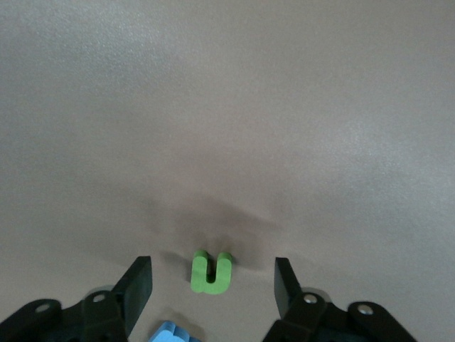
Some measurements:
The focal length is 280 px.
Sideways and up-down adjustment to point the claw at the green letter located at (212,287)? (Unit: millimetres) That's 0mm to the left and 5mm down.
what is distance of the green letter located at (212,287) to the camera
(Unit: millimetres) 163mm.
